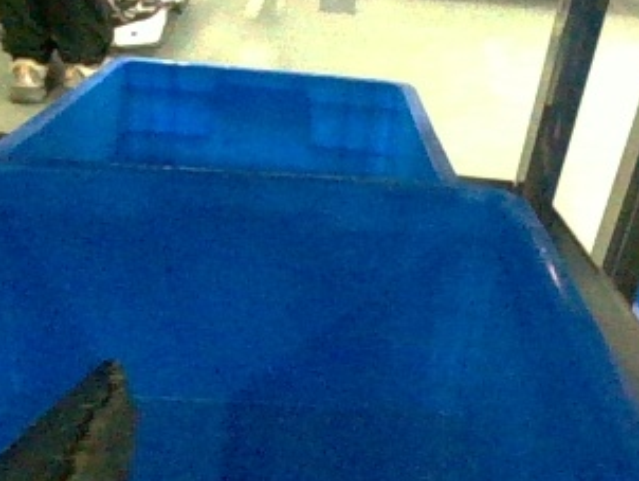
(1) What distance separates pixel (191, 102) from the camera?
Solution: 94.3 cm
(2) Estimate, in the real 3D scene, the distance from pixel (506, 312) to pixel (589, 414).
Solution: 12.6 cm
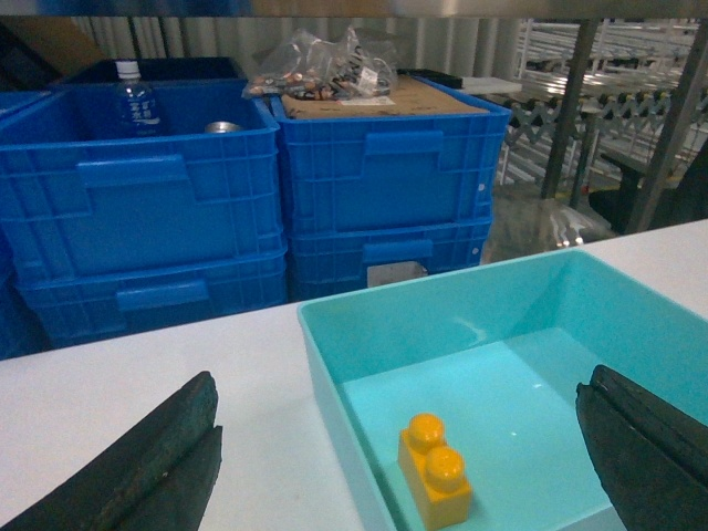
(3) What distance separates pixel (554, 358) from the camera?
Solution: 47.3 cm
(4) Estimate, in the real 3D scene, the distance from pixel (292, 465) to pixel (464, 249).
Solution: 44.7 cm
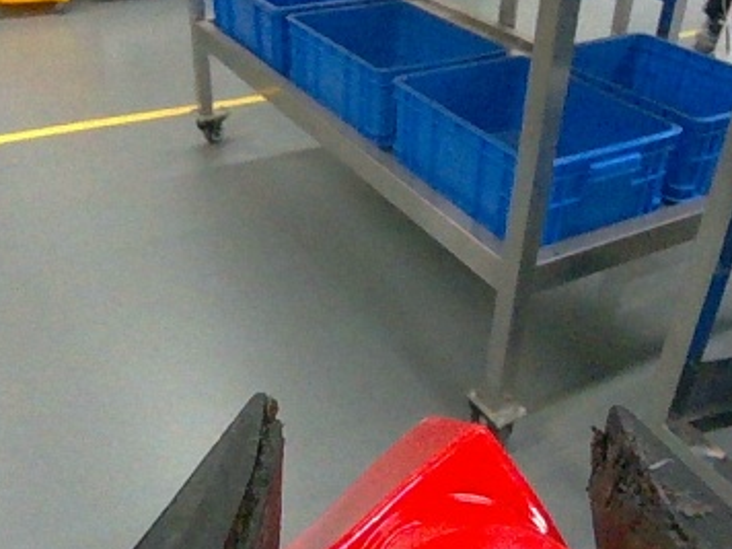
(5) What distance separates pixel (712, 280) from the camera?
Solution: 106.7 cm
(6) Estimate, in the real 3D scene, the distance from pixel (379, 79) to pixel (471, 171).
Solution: 32.3 cm
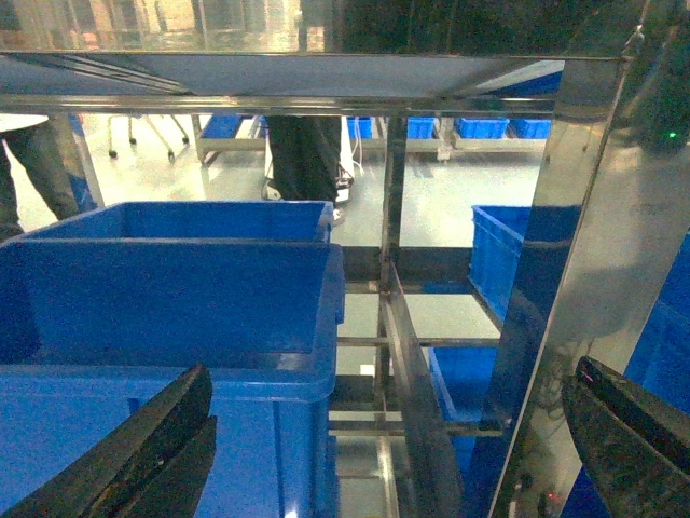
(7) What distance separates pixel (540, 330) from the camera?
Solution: 17.9 cm
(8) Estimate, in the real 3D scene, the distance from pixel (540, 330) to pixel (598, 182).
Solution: 6.7 cm
